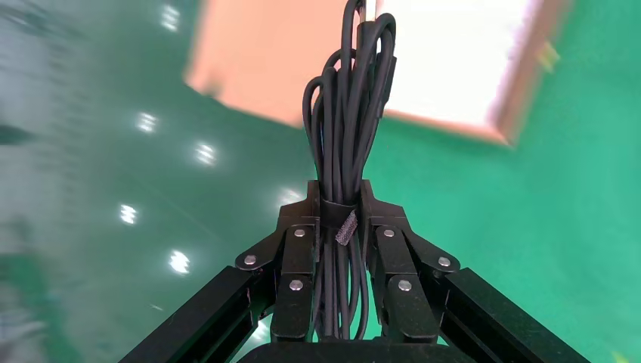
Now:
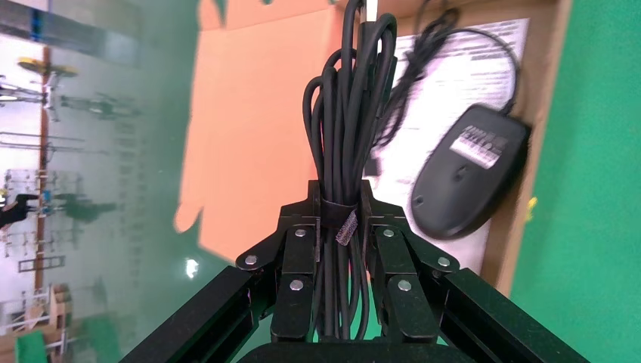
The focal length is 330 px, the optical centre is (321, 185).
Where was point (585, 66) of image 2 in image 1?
out of view
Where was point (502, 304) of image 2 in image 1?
on the gripper
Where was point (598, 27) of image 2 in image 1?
out of view
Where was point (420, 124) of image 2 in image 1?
[491, 20]
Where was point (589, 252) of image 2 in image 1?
[622, 118]
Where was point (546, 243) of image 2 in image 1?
[587, 114]
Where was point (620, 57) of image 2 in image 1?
out of view
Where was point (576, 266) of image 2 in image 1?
[609, 130]
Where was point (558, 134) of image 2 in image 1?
[615, 25]
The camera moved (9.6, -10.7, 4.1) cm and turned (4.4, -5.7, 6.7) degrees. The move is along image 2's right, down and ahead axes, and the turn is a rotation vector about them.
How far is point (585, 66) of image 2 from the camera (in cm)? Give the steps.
Same point in image 1: out of view, so can't triangulate
Depth by eye ~ 20.1 cm
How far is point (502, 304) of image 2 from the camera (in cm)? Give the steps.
Same point in image 1: it moves with the camera, so can't triangulate
Depth by eye ~ 9.0 cm
